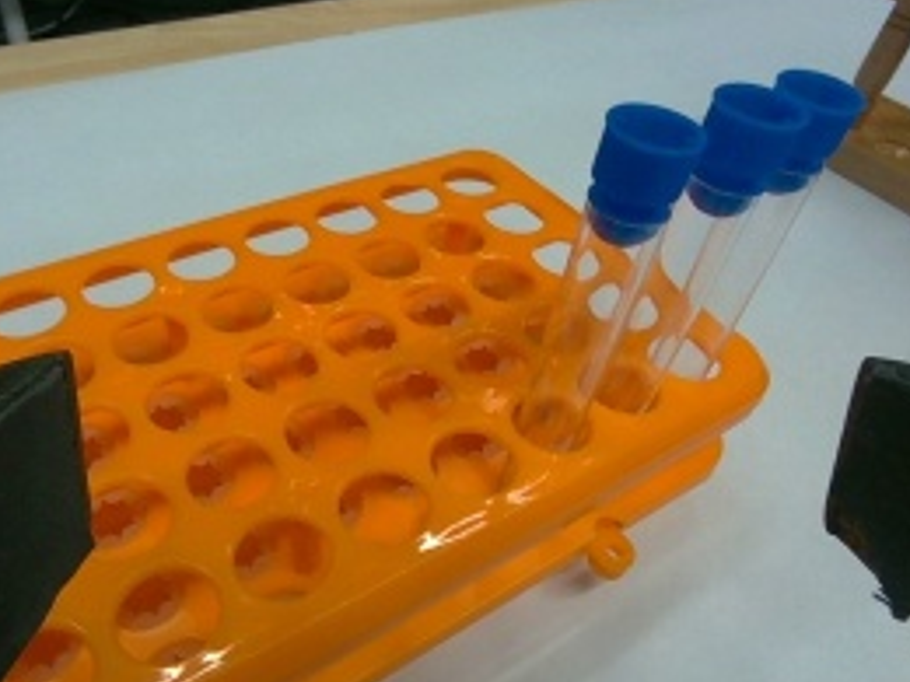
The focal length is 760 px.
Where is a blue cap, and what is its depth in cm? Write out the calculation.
Pixel: (649, 148)
Opposite edges: (623, 242), (661, 110)
Span in pixels = √((661 − 623)² + (242 − 110)²) = 137 px
Actual span ≈ 2.2 cm
Distance from the camera = focal length × actual span ÷ span in pixels = 760 × 2.2 ÷ 137 = 12.2 cm
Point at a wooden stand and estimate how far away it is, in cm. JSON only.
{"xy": [897, 155], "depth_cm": 35.0}
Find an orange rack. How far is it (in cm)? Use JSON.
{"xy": [330, 505], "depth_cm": 15.0}
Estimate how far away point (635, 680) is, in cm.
17.9
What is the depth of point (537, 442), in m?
0.166
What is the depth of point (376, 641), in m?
0.157
